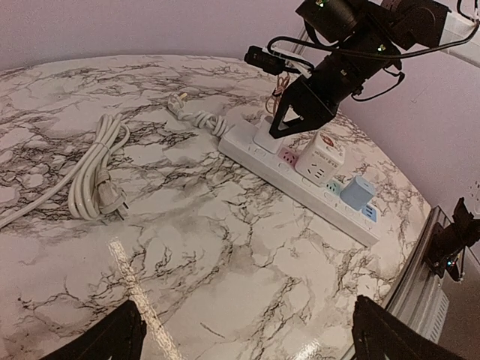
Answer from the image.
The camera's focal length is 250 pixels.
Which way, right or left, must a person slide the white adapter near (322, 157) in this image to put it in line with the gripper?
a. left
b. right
a
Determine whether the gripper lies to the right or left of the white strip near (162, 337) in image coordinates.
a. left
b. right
b
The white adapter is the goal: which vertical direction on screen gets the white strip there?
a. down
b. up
b
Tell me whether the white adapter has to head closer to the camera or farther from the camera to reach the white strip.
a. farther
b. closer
b
